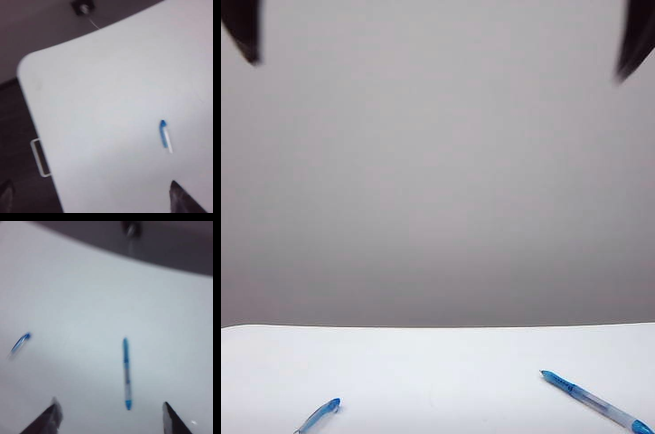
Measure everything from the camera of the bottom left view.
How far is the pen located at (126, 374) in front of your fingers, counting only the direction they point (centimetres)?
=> 22.0 cm
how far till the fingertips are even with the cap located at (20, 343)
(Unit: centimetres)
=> 28.5 cm
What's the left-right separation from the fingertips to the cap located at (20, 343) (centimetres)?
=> left by 23.2 cm
